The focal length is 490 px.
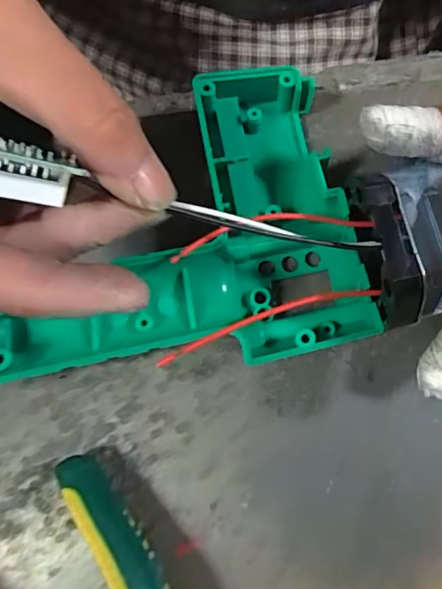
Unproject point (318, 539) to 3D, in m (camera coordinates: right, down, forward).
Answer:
(0.038, 0.086, 0.185)

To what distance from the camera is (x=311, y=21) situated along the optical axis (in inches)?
10.95

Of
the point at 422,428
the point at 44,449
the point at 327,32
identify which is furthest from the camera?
the point at 327,32

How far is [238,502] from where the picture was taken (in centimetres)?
19.0

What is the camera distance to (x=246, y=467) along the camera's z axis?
0.192m

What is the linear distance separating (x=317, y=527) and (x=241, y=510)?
28 mm

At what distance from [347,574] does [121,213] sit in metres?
0.146

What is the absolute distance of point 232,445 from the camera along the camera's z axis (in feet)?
0.638

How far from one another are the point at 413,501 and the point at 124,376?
118 mm

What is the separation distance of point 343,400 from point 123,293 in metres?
0.099

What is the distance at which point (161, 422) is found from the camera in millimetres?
201

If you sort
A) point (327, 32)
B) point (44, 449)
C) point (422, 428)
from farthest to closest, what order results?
point (327, 32) → point (44, 449) → point (422, 428)

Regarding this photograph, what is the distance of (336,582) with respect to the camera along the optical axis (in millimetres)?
181

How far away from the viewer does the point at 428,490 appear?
0.179 meters

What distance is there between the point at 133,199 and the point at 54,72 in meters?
0.038

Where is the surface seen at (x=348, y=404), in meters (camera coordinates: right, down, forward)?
(0.051, 0.042, 0.190)

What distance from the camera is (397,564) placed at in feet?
0.582

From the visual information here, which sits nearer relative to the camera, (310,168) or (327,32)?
(310,168)

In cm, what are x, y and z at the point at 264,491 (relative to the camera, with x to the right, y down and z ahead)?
(1.9, 7.0, 19.0)

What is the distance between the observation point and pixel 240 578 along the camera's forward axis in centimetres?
18.6

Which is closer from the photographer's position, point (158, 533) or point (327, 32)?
point (158, 533)
